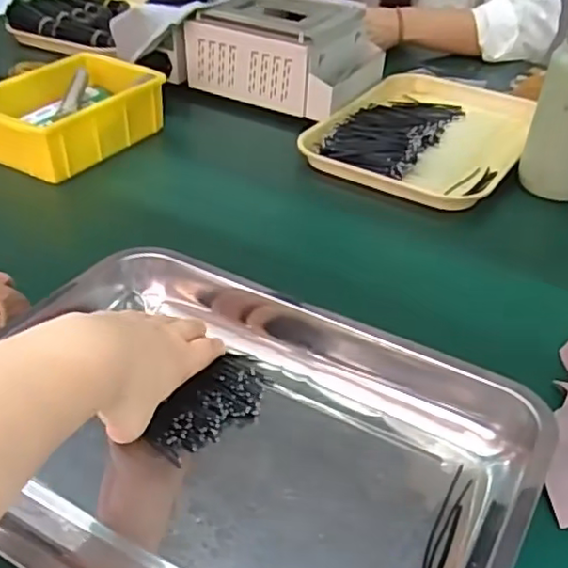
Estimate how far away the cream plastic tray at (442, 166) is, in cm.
78.1
